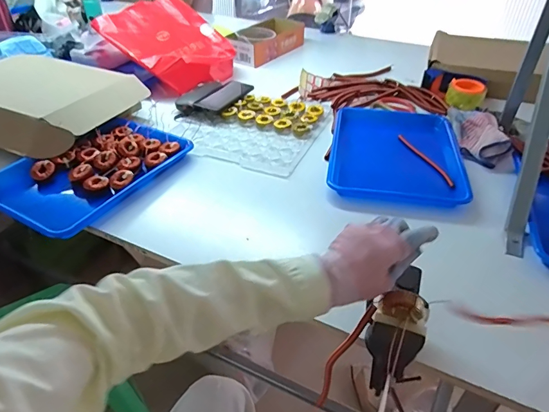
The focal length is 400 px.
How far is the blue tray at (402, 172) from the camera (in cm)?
83.3
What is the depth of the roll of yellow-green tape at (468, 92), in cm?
100.0
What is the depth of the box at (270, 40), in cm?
131.7
